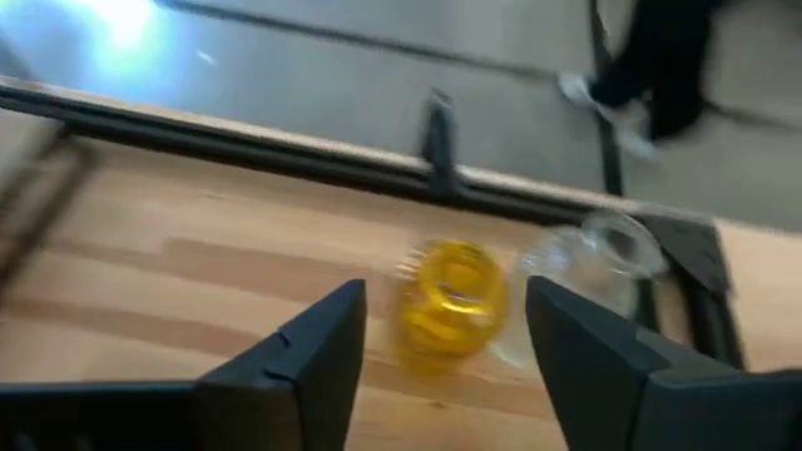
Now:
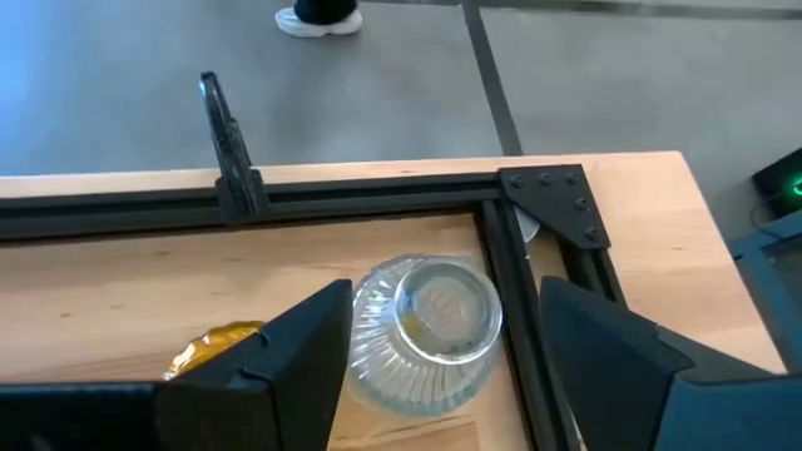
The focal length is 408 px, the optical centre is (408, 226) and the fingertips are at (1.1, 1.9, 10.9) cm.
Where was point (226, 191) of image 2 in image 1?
[435, 173]
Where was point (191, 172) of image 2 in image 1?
[406, 156]
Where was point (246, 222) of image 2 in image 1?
[440, 198]
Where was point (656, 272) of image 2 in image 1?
[777, 335]
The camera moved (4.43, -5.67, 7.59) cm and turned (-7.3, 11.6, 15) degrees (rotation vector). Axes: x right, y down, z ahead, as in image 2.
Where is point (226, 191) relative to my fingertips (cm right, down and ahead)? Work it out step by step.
In image 1: (435, 173)
Lens distortion: small
Without the rotation = (435, 173) rotated by (7.3, -11.6, -15) degrees = (330, 124)
Disparity in x = 330 − 226 = 104 px
Pixels from centre = 330 − 408 = -78 px
Depth = (focal length × move right − pixels from centre × move ahead) / disparity = (408 × 4.43 − (-78) × 7.59) / 104 = (1807.44 − (-592.02)) / 104 = 2399.46 / 104 = 23.1 cm
Right of the camera = (x − centre x) × depth / focal length = (226 − 408) × 23.1 / 408 = -10.3 cm
Down from the camera = (y − centre y) × depth / focal length = (191 − 226) × 23.1 / 408 = -2.0 cm
Offset = (right, down, depth) − fingertips = (-10.3, -2.0, 23.1) − (1.1, 1.9, 10.9) = (-11.4, -3.9, 12.2) cm
Between the fingers? no
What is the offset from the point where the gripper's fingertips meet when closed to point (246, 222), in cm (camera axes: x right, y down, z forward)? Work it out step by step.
In image 1: (440, 198)
Lens distortion: small
Without the rotation = (440, 198) rotated by (7.3, -11.6, -15) degrees = (342, 148)
Disparity in x = 342 − 246 = 96 px
Pixels from centre = 342 − 408 = -66 px
Depth = (focal length × move right − pixels from centre × move ahead) / disparity = (408 × 4.43 − (-66) × 7.59) / 96 = (1807.44 − (-500.94)) / 96 = 2308.38 / 96 = 24.0 cm
Right of the camera = (x − centre x) × depth / focal length = (246 − 408) × 24.0 / 408 = -9.5 cm
Down from the camera = (y − centre y) × depth / focal length = (222 − 226) × 24.0 / 408 = -0.2 cm
Offset = (right, down, depth) − fingertips = (-9.5, -0.2, 24.0) − (1.1, 1.9, 10.9) = (-10.6, -2.1, 13.1) cm
Between the fingers? no
